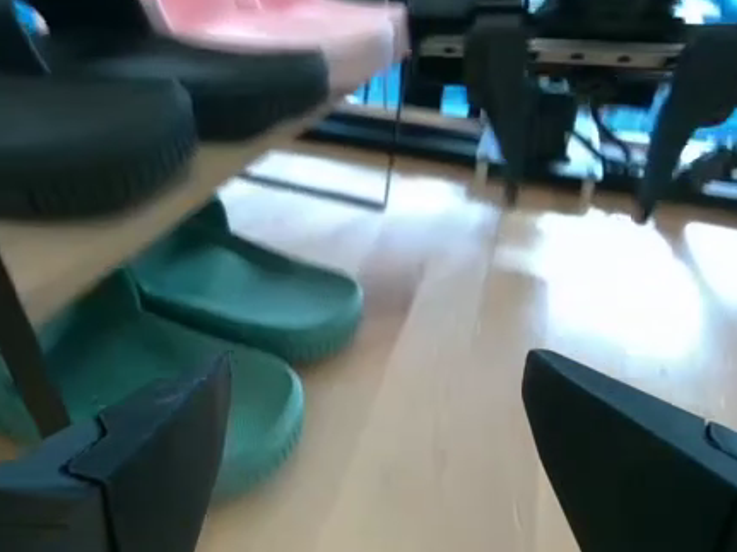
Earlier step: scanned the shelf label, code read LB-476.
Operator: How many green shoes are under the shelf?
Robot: Two green shoes
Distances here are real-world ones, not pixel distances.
Operator: Now find how far pixel column 79, row 305 is from pixel column 645, row 469. Tell me briefly.
Robot: roughly 32.3 cm
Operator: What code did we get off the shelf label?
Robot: LB-476
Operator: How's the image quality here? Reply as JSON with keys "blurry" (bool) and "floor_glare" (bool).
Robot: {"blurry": true, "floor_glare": true}
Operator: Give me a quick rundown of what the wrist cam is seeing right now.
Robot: The camera is low over a light wood floor, with footwear on and under a wooden shelf on the left. Dark gripper fingers show at both lower corners, and there's dark equipment in front of bright windows or panels at the back.
Operator: What's the depth to pixel column 163, row 334? Answer in a sentence.
Robot: It's roughly 31.5 cm from the lens.
Operator: How much depth separates pixel column 645, row 469 from pixel column 515, row 508? Tell me briefly.
Robot: By about 20.1 cm.
